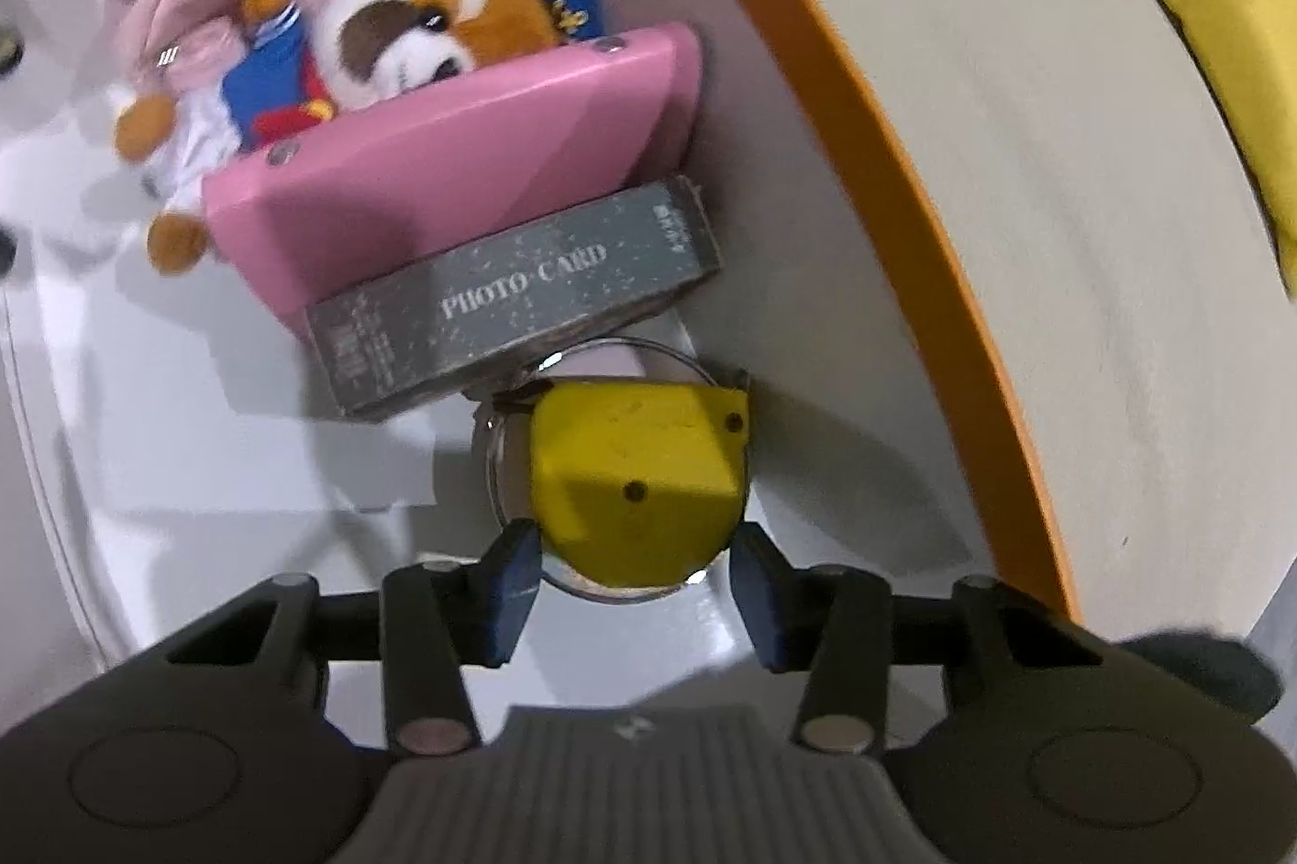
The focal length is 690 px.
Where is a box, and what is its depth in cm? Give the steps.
Position in the image: (478, 313)
Edge pixels: (324, 368), (709, 230)
Apparent size = sqrt((709 - 324)^2 + (368 - 230)^2) = 409 px
True size: about 9.2 cm
Distance from the camera = focal length * true size / apparent size = 690 * 9.2 / 409 = 15.5 cm
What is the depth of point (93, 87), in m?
0.160
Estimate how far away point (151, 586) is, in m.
0.146
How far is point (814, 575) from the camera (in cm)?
9.7
